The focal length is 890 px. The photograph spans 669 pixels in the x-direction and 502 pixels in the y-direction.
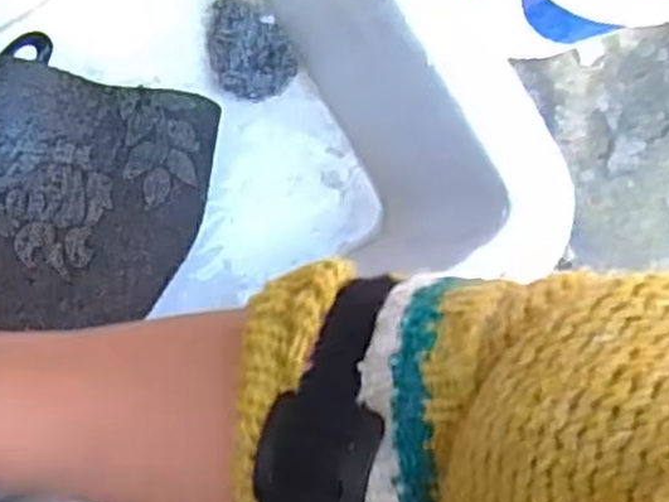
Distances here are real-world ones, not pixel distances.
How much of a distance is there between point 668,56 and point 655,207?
0.797 feet

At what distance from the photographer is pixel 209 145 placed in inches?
25.38

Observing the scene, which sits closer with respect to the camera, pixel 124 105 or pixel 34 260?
pixel 34 260

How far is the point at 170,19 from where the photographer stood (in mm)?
680

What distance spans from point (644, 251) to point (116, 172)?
3.465 feet

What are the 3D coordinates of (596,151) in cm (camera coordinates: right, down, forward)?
(39.6, -15.5, 145.2)

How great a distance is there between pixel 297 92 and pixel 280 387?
44.3 centimetres

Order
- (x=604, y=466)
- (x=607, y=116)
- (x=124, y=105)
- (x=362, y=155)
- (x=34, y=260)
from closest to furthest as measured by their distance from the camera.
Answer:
1. (x=604, y=466)
2. (x=34, y=260)
3. (x=124, y=105)
4. (x=362, y=155)
5. (x=607, y=116)

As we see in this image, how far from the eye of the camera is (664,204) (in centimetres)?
148.3

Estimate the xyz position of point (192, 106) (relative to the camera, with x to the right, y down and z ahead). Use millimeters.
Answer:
(-104, -105, 638)

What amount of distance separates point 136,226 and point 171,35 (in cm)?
17.2

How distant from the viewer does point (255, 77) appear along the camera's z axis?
0.680 m

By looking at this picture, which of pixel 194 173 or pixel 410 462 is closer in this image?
pixel 410 462

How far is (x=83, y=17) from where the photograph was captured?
661 mm

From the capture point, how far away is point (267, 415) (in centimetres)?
28.3

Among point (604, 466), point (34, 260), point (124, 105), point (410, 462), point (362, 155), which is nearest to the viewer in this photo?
point (604, 466)

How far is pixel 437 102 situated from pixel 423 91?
1.3cm

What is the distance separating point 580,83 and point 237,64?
2.957 feet

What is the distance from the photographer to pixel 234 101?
2.222 ft

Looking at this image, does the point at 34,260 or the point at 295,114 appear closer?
the point at 34,260

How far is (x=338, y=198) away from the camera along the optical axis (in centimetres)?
71.0

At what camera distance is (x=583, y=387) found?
0.764 feet

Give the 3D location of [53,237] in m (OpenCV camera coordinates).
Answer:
(-0.186, -0.009, 0.571)
